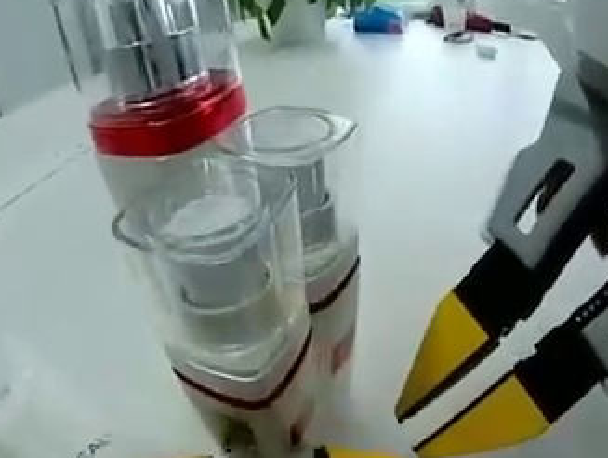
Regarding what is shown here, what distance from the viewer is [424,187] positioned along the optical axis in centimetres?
30.1

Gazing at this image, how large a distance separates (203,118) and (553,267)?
10.8 cm

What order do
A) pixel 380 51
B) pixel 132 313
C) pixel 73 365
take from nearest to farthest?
pixel 73 365 < pixel 132 313 < pixel 380 51

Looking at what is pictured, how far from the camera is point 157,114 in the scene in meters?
0.089

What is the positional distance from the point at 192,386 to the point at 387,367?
118mm

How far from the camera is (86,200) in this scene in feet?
1.064

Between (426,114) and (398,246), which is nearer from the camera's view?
(398,246)

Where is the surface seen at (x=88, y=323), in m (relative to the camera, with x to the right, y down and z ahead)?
(-0.126, 0.054, 0.203)

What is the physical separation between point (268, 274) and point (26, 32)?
299.8 centimetres

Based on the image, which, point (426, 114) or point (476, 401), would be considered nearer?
point (476, 401)

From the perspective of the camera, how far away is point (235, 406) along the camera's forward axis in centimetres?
7.8

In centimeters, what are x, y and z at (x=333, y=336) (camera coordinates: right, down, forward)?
(0.9, 3.0, 11.0)

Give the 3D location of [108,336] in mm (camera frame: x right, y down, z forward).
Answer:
(-108, 58, 195)

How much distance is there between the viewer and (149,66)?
0.285 feet

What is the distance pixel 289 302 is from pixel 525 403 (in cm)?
7.8

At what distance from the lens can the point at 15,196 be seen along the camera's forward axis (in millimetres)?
355

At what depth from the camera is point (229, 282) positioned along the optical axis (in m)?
0.064

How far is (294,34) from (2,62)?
2.328 metres

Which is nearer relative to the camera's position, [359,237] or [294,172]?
[294,172]

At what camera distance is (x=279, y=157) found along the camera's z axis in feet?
0.267

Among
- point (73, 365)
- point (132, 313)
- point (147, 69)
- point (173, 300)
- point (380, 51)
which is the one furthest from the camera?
point (380, 51)

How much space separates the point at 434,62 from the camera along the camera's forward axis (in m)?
0.659

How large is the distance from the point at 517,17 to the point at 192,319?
2355 mm
